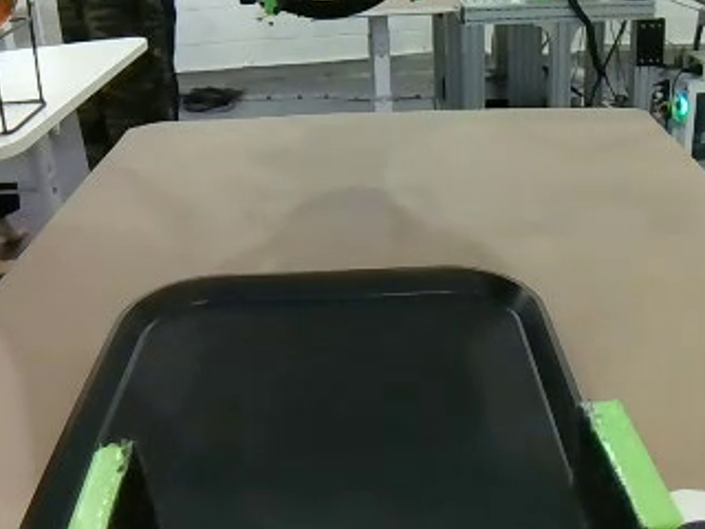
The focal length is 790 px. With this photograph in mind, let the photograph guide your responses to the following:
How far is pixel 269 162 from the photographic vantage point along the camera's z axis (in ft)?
2.498

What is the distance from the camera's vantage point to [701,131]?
252.1 centimetres

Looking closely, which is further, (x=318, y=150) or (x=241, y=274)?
(x=318, y=150)

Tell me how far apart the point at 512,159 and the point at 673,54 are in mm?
2242

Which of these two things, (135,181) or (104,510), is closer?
(104,510)

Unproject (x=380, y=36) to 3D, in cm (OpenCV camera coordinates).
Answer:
(8.6, -71.8, 243.8)

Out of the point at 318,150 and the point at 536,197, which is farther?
the point at 318,150

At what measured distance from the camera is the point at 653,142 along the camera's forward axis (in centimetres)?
76.1

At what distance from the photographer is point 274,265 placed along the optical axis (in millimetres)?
575

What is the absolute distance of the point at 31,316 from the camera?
1.712 feet

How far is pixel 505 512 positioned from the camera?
13.88 inches

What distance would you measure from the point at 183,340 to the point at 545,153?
422 millimetres

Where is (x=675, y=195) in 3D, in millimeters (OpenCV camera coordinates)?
(280, -58, 650)

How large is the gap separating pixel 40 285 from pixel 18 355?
9.4 cm

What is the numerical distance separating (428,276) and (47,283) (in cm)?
28.1

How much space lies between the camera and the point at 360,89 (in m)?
4.023

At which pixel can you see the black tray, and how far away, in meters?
(327, 457), 0.393 meters

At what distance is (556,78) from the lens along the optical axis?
2421 millimetres
